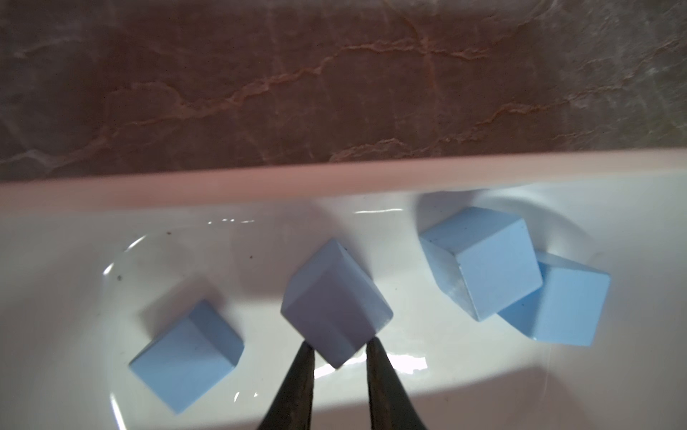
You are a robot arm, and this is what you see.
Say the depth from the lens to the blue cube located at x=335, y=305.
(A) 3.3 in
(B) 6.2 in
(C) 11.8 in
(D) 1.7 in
A
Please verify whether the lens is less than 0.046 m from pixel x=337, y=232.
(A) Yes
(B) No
B
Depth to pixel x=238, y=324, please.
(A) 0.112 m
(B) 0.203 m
A
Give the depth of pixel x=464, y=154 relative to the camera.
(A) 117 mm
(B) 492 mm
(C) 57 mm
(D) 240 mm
A
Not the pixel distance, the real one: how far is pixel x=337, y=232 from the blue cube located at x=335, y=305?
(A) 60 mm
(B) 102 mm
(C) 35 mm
C
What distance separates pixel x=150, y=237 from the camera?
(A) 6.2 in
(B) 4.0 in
B
